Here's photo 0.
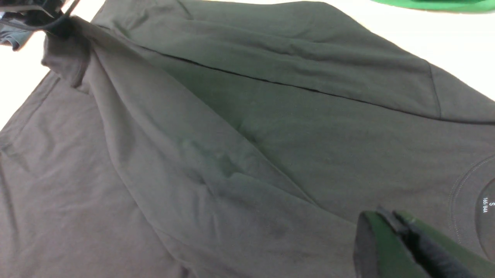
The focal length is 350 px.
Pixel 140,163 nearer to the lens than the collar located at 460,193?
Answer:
no
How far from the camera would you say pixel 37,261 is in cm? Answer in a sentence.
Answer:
Looking through the camera, pixel 37,261 is about 39.3 cm away.
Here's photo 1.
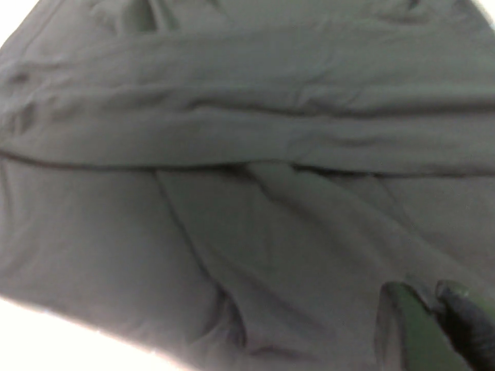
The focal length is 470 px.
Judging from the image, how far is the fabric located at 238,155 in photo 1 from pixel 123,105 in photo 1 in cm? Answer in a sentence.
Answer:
Between the fabric located at 238,155 in photo 1 and pixel 123,105 in photo 1, the distance is 12.0 cm.
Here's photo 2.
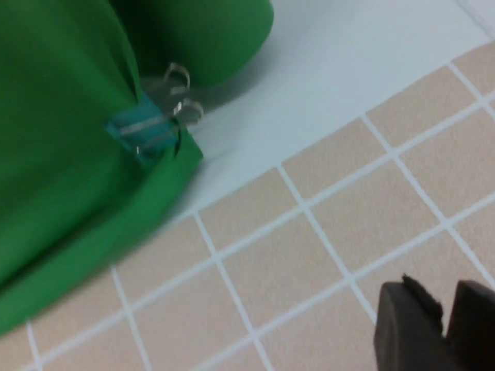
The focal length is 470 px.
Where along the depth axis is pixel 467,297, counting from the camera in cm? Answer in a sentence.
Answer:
In camera coordinates, pixel 467,297 has a depth of 9.9 cm.
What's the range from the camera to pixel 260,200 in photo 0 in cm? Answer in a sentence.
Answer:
The z-distance from the camera to pixel 260,200 in photo 0 is 40.1 cm.
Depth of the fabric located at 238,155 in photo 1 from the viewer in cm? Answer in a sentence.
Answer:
The camera depth at the fabric located at 238,155 in photo 1 is 40.3 cm.
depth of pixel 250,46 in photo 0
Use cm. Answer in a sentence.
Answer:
The camera is separated from pixel 250,46 in photo 0 by 53.6 cm.
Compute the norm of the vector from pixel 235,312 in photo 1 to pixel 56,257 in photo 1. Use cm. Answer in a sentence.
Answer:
The 3D distance between pixel 235,312 in photo 1 and pixel 56,257 in photo 1 comes to 16.2 cm.
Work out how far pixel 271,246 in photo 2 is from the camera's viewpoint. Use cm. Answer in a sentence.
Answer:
From the lens, pixel 271,246 in photo 2 is about 21.3 cm away.
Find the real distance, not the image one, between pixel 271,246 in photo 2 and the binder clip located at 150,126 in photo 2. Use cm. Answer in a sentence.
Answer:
Measured in 3D, the distance from pixel 271,246 in photo 2 to the binder clip located at 150,126 in photo 2 is 7.8 cm.
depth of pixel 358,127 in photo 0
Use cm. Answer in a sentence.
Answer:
Along the camera's viewing axis, pixel 358,127 in photo 0 is 44.1 cm out.
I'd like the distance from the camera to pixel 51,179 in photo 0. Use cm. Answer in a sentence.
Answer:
The distance from the camera to pixel 51,179 in photo 0 is 43.8 cm.
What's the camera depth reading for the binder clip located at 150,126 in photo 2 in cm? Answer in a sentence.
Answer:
The binder clip located at 150,126 in photo 2 sits 21.5 cm from the camera.
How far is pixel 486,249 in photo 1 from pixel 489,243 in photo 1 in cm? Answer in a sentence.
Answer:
The distance separating pixel 486,249 in photo 1 and pixel 489,243 in photo 1 is roughly 0.5 cm.
